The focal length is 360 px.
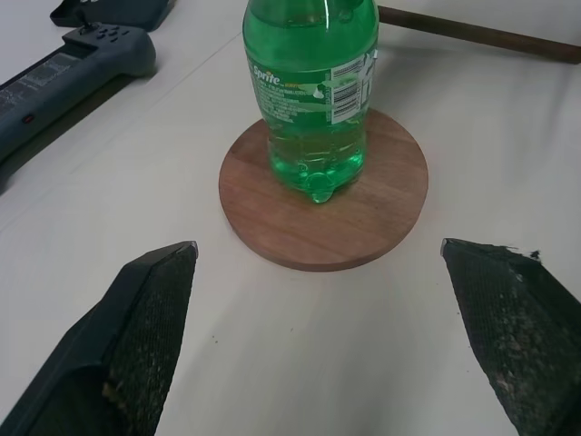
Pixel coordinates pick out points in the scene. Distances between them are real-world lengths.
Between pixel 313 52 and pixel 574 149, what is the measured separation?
0.200 m

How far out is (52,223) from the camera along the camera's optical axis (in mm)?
256

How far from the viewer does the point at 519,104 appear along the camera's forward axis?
0.262 metres

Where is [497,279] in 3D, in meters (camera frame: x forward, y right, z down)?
(0.077, 0.045, 0.013)

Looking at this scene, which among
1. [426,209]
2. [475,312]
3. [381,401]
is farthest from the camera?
[426,209]

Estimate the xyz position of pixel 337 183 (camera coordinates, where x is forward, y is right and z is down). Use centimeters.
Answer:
(21.7, 2.8, -2.2)

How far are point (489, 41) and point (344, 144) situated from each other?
7.42 inches

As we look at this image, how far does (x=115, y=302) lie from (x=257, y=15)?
13.1 cm

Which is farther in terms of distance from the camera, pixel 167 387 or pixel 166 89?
pixel 166 89

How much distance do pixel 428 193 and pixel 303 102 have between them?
0.371 ft

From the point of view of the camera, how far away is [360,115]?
18.2 cm

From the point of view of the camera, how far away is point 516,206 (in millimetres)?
216

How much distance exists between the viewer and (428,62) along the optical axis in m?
0.299

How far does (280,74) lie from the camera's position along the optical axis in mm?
152

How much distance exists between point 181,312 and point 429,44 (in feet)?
1.049

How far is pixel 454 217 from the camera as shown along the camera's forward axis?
0.218 meters

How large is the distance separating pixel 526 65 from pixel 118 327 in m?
0.341

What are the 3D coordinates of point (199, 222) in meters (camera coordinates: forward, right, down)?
(0.240, -0.061, 0.002)

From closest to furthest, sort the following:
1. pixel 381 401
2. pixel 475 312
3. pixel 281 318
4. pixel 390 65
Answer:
pixel 475 312 < pixel 381 401 < pixel 281 318 < pixel 390 65

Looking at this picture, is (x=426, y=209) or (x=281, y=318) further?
(x=426, y=209)

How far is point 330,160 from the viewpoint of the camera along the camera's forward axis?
0.664ft

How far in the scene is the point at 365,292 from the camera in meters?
0.199
